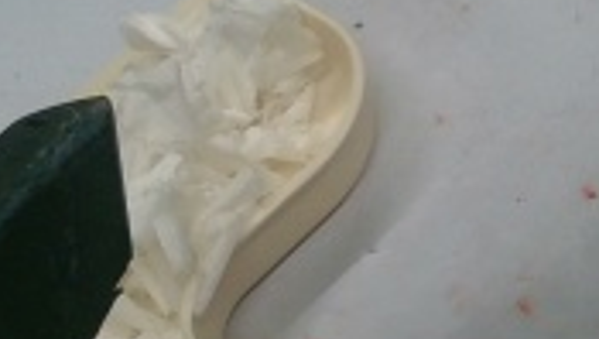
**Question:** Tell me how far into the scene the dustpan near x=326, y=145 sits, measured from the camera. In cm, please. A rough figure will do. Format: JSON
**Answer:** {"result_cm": 16}

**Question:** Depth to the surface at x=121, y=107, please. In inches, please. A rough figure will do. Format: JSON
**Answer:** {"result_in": 7}

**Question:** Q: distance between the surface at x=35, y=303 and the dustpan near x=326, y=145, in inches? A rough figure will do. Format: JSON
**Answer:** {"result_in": 4}

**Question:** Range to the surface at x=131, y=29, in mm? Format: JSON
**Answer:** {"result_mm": 208}

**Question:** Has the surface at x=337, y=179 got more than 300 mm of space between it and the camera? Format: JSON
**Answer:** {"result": false}

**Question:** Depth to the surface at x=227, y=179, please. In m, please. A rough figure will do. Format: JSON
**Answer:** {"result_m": 0.16}

